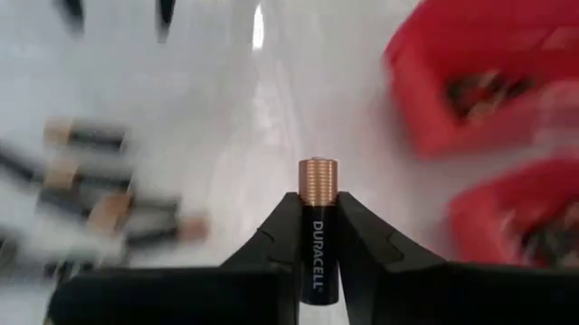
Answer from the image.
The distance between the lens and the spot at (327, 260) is 9.6 cm.
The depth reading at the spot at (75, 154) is 19.5 cm.
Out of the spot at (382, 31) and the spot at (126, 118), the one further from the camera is the spot at (382, 31).
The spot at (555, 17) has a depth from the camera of 24.4 cm.
